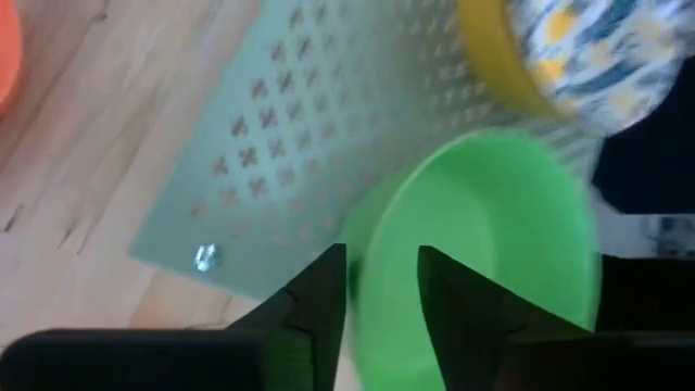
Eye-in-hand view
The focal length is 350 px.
> More than 33 centimeters between the camera and the perforated stand located at column 326, row 141?
No
> More than 30 centimeters between the camera and the floral bowl located at column 592, row 54?
No
> More than 30 centimeters between the camera and pixel column 653, row 30?
No
> More than 51 centimeters between the camera and pixel column 147, row 284?
No
> More than 20 centimeters between the camera and pixel column 243, row 230?
No
> More than 7 centimeters between the camera and pixel column 503, row 268?
Yes
> So how far away from us is pixel column 59, row 274 in this picture? Tell me briefly.
Its depth is about 21.0 centimeters.
> Please determine how far apart pixel column 653, row 30 and pixel column 147, row 284 are. Tell me briefly.
I'd say 30.4 centimeters.
